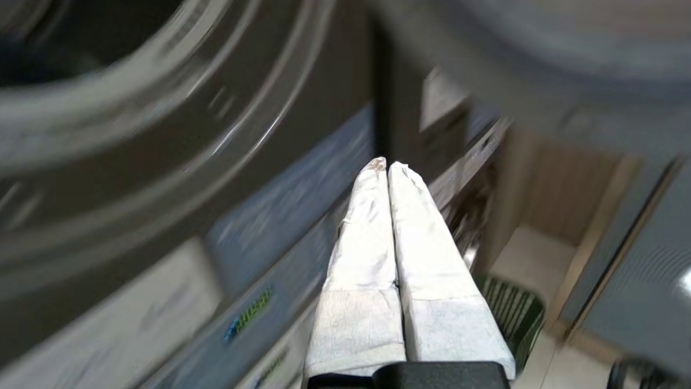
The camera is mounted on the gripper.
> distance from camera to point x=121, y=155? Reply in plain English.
The depth is 28.3 centimeters.
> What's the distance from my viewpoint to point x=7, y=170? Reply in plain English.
It's about 23.0 centimeters away.
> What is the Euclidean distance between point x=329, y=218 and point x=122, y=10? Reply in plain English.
My estimate is 36.6 centimeters.
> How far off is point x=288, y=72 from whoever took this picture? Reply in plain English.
That's 40.3 centimeters.
